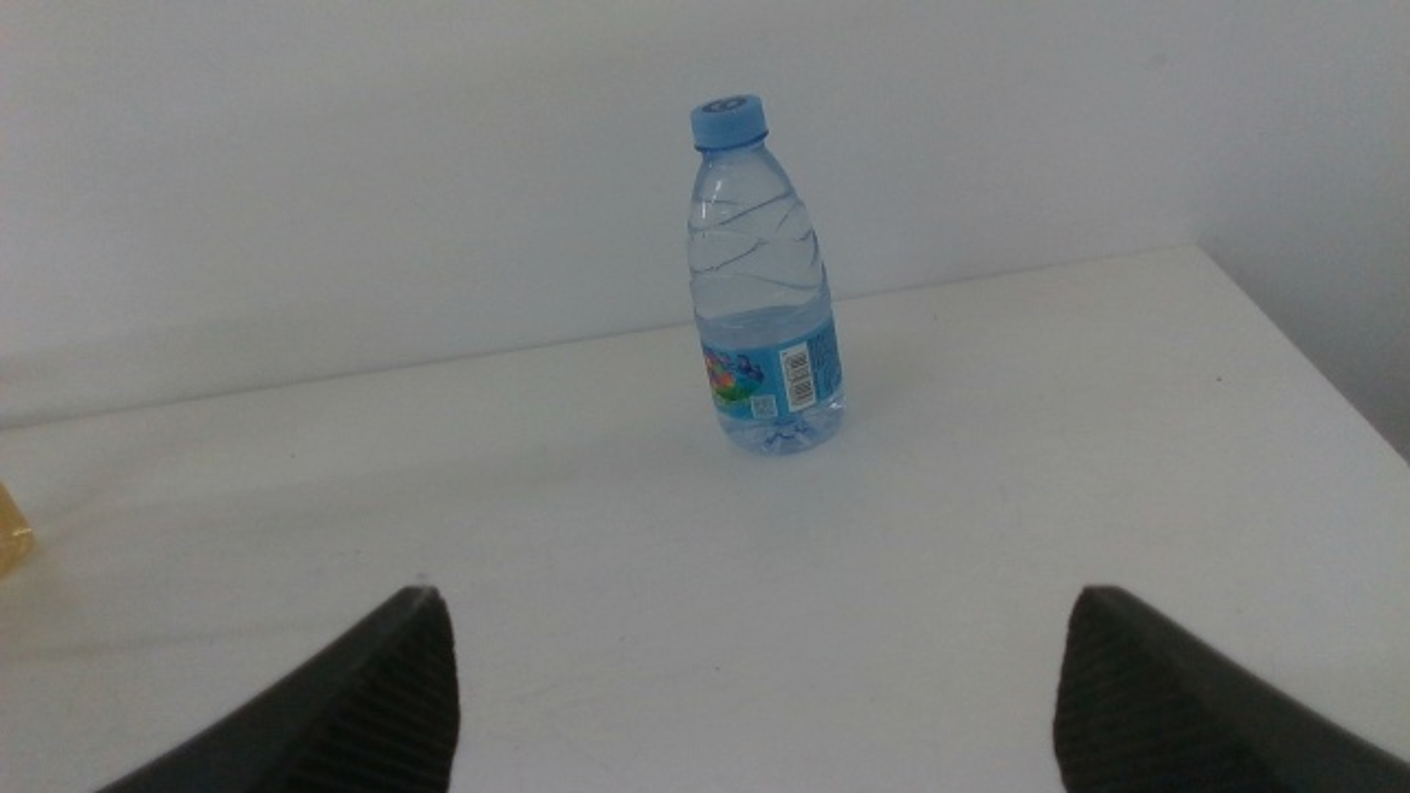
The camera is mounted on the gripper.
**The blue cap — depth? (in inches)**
About 16.8 inches

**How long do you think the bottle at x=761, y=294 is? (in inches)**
About 6.6 inches

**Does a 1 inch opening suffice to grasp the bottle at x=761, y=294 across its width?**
No

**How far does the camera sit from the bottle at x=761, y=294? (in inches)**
About 17.8 inches

